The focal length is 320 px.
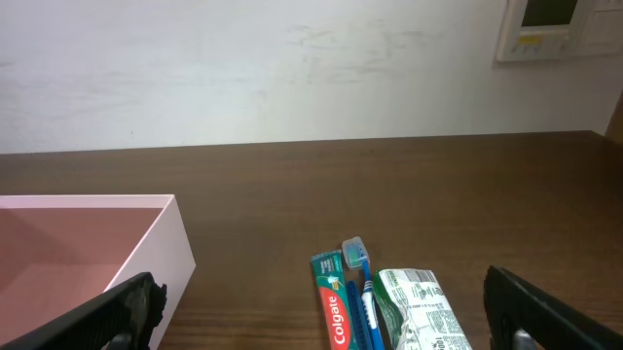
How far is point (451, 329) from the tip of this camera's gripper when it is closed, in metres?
0.197

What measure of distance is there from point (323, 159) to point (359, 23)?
239 mm

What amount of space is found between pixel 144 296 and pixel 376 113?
22.39 inches

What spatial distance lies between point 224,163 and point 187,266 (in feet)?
0.848

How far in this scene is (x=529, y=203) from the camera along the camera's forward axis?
0.421 m

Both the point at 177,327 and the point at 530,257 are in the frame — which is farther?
the point at 530,257

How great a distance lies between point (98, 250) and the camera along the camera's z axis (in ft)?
1.105

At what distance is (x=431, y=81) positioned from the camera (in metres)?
0.579

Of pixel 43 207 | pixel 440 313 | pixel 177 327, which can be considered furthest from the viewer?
pixel 43 207

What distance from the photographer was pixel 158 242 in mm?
266

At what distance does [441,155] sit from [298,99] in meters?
0.277

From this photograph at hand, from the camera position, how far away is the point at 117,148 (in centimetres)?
63.4

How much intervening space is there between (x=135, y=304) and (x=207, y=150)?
1.824ft

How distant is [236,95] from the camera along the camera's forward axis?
58.6 centimetres

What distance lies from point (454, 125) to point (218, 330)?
55.5cm

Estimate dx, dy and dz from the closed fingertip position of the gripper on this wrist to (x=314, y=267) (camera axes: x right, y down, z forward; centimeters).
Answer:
(0.6, 6.1, 22.7)

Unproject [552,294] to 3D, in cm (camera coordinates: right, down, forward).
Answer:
(22.9, 11.3, 29.4)

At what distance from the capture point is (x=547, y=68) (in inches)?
22.52

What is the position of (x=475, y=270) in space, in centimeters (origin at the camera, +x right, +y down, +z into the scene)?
(17.1, 10.0, 32.2)

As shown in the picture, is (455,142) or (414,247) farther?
(455,142)

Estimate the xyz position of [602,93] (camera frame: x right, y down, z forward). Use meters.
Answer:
(0.557, -0.153, 0.595)

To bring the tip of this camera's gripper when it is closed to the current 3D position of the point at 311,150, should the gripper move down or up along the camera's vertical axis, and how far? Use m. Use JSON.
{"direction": "up", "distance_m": 0.079}

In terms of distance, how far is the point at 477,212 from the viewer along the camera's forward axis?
1.338ft

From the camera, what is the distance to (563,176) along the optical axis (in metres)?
0.478

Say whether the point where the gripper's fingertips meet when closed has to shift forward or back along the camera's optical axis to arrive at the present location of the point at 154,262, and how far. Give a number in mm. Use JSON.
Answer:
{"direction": "forward", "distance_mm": 162}

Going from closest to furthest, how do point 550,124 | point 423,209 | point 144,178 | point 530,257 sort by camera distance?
point 530,257
point 423,209
point 144,178
point 550,124
